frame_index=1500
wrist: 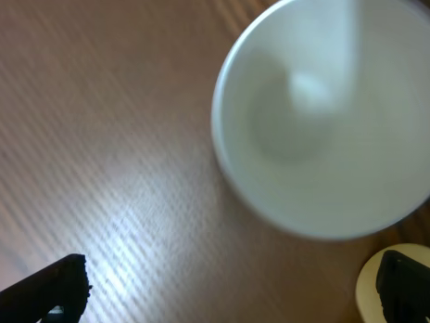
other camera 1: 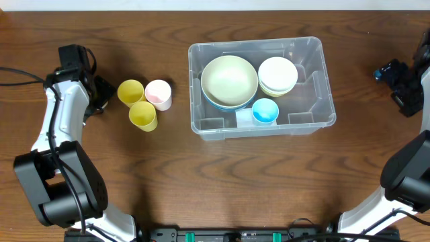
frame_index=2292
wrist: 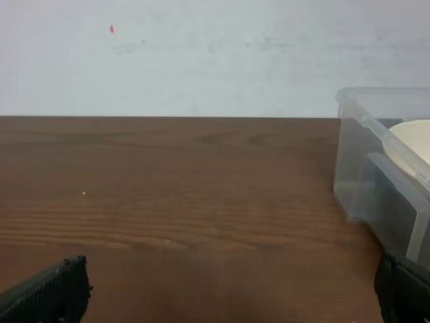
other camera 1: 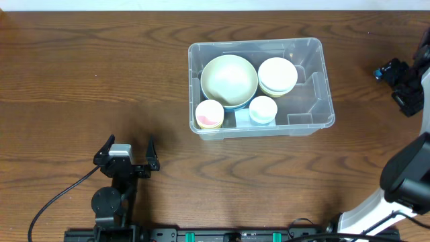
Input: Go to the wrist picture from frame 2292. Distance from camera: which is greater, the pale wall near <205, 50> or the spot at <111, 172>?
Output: the pale wall near <205, 50>
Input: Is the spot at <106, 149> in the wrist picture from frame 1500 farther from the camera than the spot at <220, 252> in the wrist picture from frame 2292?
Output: no
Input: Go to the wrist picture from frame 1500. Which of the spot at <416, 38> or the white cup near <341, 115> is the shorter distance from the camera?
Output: the spot at <416, 38>
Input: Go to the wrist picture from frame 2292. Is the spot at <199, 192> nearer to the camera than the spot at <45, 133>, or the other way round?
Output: the spot at <199, 192>
